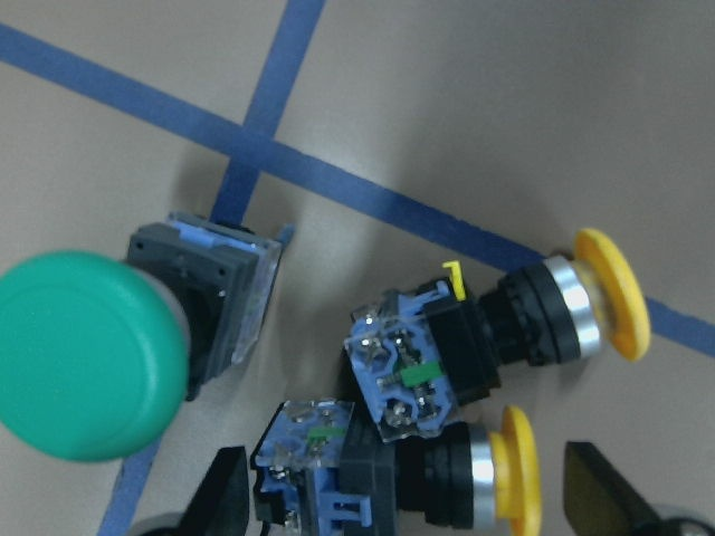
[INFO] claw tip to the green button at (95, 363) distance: 4.0 inches
